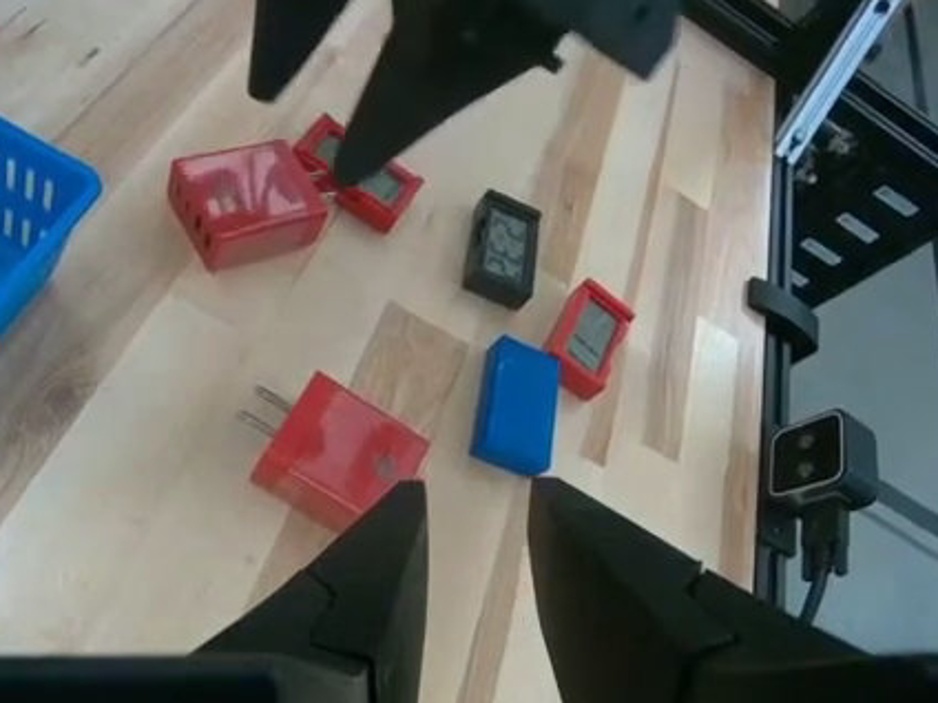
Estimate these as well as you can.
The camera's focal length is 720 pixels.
To narrow the gap between the red clock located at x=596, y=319 and the red block located at x=246, y=202 by nudging only the red block located at x=246, y=202, which side of the red block located at x=246, y=202 do you touch, right or left, in the camera's view?
Left
If a robot asked for the item further right, in the camera's view, chose wrongly, which did it take, the red block located at x=246, y=202 or the red clock?
The red block
